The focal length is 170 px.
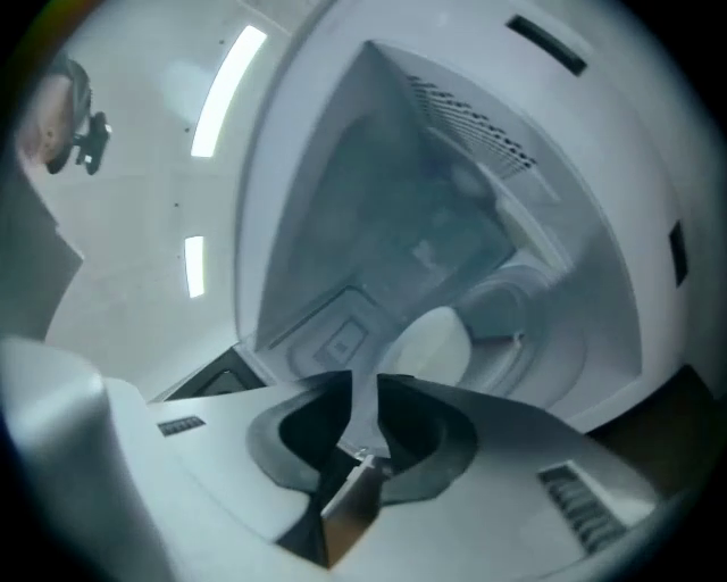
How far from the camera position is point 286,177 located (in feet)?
0.200

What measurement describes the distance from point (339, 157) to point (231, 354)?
24.8 centimetres

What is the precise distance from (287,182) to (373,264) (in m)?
0.310

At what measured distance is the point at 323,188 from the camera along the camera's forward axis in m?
0.078

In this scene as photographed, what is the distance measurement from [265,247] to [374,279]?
0.306 meters

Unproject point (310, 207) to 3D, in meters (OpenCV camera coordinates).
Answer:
(-0.028, -0.043, 0.080)

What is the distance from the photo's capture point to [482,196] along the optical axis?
118 millimetres

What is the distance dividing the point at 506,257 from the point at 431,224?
0.139m

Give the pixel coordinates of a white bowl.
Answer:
(437,346)

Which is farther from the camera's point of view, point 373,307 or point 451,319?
point 373,307

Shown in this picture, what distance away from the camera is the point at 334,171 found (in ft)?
0.235

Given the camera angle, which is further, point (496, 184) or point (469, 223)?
point (469, 223)

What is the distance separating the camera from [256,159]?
6.1 centimetres

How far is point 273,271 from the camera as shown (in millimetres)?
99

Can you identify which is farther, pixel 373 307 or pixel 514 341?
pixel 373 307

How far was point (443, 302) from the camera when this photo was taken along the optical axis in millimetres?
316

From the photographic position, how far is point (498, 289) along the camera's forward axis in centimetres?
18.8

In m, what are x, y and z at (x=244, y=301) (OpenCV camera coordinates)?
(-0.105, 0.010, 0.130)
